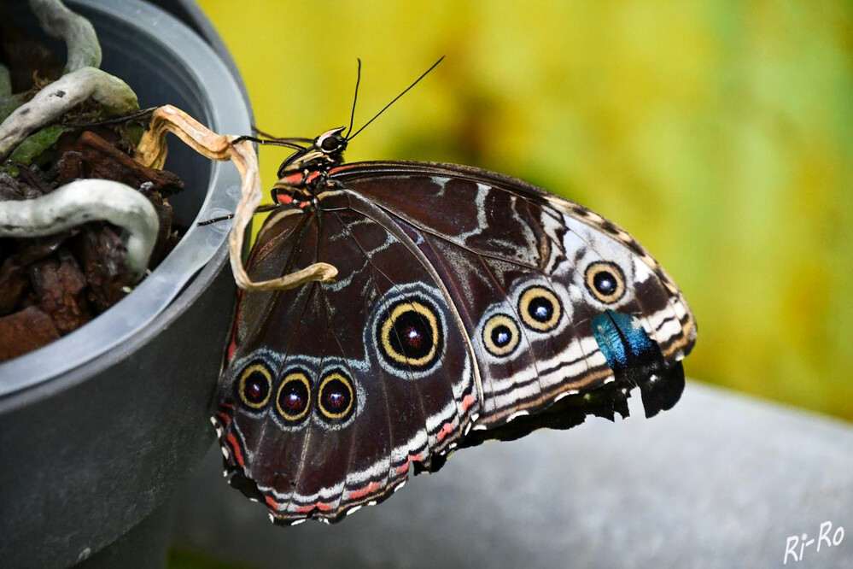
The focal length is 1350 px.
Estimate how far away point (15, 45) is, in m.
0.245
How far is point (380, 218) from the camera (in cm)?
25.2
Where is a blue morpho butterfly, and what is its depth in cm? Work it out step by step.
Position in the image: (428, 326)
Edges: (223, 374), (667, 275)
Apparent size = √((667 - 223)² + (374 - 275)²) = 455 px
Physical size ≈ 8.3 cm
Distance from the camera = focal length × physical size / apparent size = 1350 × 8.3 / 455 = 24.6 cm
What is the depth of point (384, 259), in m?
0.250
